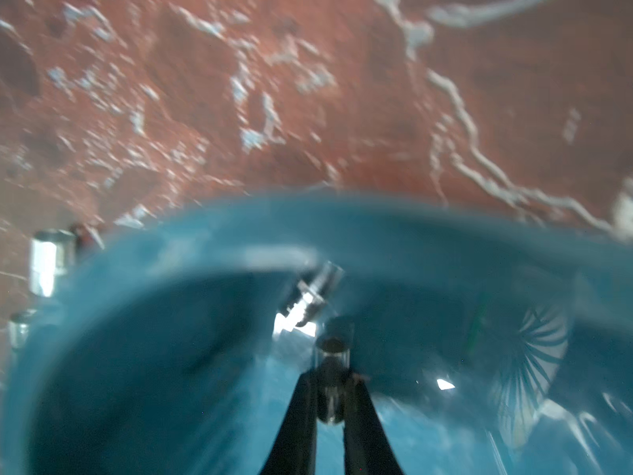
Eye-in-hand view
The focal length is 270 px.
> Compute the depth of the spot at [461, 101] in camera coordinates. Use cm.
7.3 cm.
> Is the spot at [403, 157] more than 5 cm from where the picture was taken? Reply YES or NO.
YES.
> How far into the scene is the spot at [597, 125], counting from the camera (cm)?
6.6 cm.
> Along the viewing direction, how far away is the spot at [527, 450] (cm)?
8.9 cm.
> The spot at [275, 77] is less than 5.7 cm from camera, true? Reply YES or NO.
NO.
